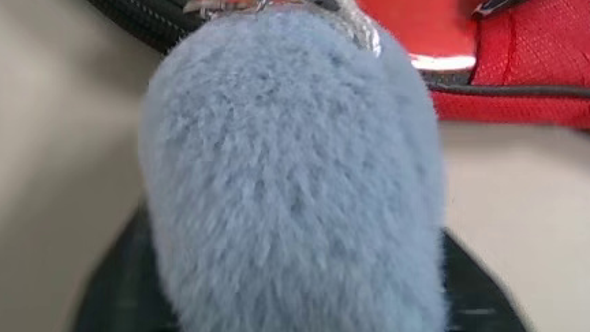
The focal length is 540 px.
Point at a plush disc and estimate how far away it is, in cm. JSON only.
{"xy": [294, 222], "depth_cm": 5.8}
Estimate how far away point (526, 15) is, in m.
0.147
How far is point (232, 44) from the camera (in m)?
0.070
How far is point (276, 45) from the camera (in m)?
0.069
